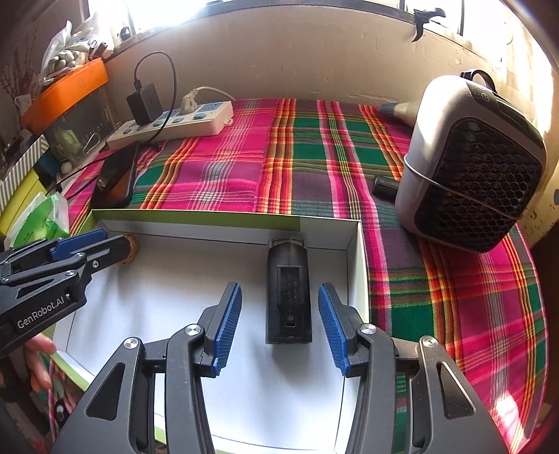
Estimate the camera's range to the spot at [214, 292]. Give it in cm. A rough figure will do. around 14 centimeters
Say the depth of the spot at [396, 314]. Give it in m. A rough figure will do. around 0.12 meters
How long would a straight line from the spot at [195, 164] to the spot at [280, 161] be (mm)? around 98 millimeters
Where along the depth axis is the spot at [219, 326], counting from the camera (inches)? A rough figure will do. around 3 inches
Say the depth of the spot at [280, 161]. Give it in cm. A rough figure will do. around 22 centimeters
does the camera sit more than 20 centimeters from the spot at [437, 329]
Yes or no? no
